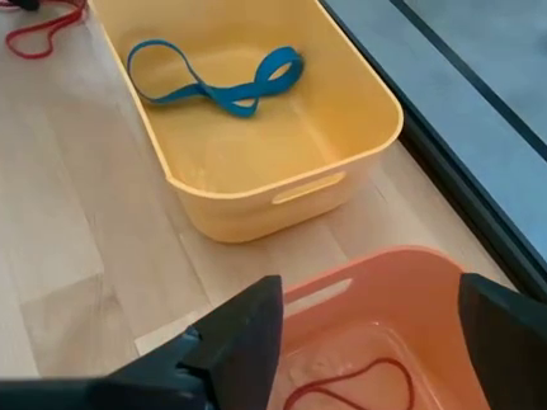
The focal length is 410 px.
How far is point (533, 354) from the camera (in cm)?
7.2
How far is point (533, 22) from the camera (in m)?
2.108
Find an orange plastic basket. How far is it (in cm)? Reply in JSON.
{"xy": [387, 317], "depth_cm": 25.1}
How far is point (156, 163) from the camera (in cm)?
29.6
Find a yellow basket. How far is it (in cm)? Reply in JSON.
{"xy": [264, 170], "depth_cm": 30.7}
